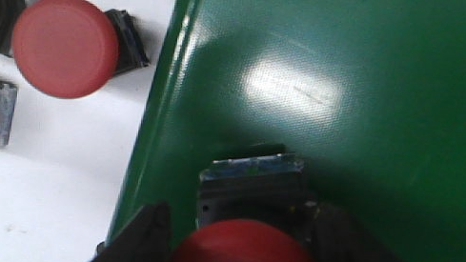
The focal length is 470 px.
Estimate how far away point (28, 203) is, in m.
0.256
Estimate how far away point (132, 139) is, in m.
0.251
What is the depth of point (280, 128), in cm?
18.6
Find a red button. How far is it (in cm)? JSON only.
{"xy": [65, 45], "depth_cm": 17.1}
